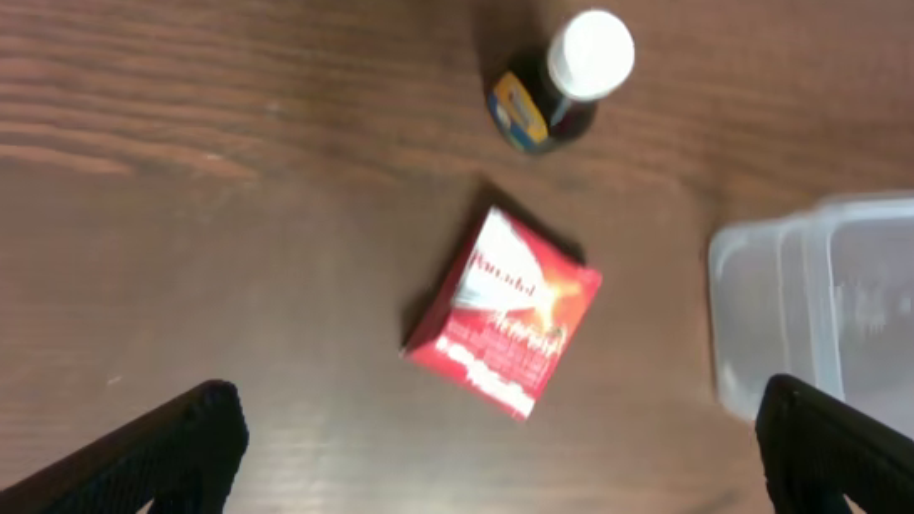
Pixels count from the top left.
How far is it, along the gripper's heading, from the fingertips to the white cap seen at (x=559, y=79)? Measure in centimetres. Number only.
14.8
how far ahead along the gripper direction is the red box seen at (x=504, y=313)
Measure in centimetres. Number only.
14.9
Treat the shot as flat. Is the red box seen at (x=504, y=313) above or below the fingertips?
above
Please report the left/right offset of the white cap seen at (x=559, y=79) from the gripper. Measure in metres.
0.029 right
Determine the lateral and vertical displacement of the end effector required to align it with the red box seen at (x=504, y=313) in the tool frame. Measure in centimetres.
0.9 right, 9.1 down
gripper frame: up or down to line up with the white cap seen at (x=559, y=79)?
up
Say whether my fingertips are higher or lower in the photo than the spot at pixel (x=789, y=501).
higher
